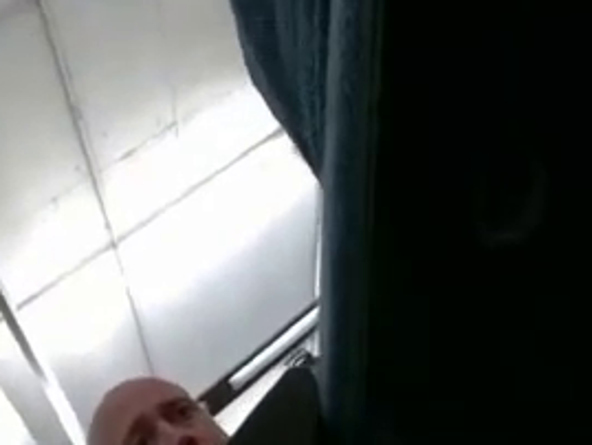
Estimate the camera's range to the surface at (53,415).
3.066 m, roughly.
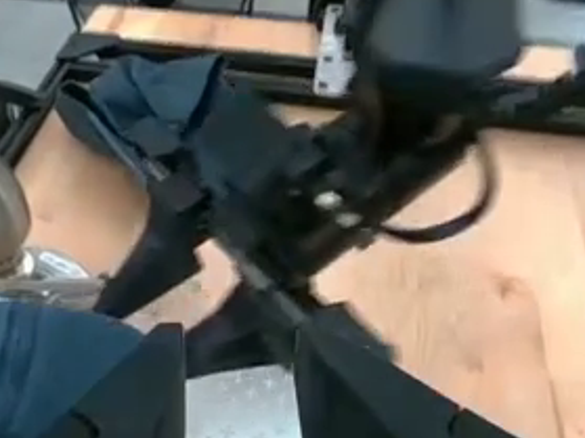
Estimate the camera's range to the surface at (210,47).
0.833 m, roughly.
